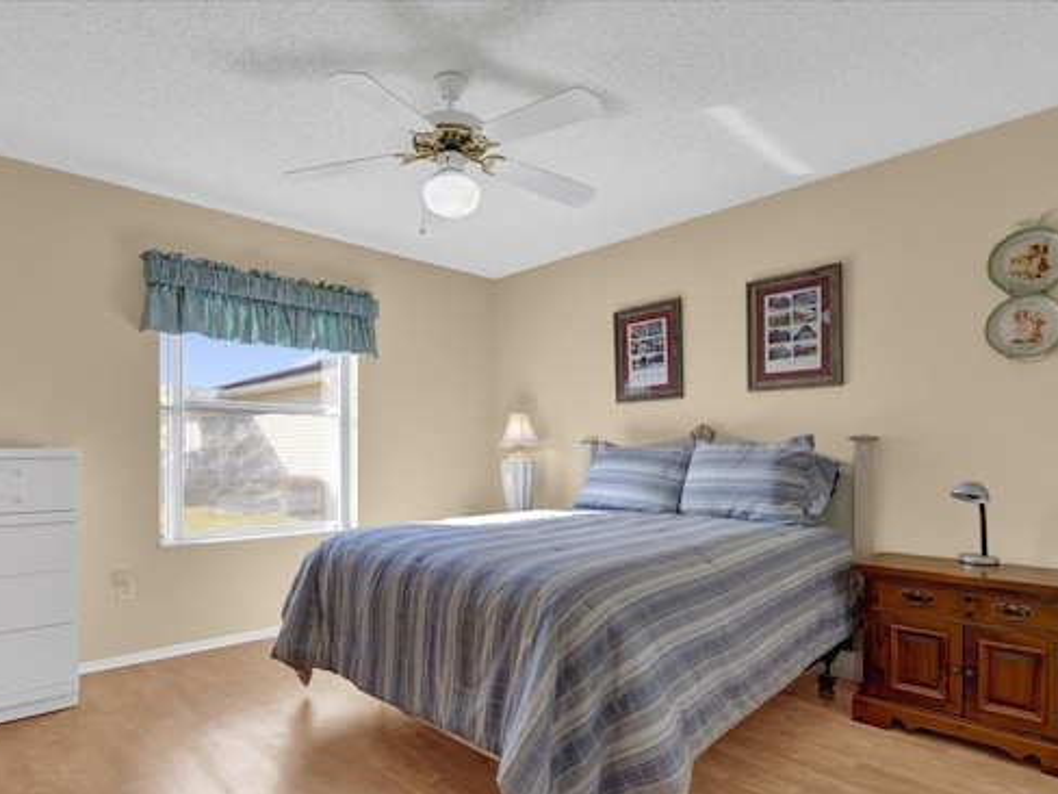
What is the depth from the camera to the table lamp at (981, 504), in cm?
237.1
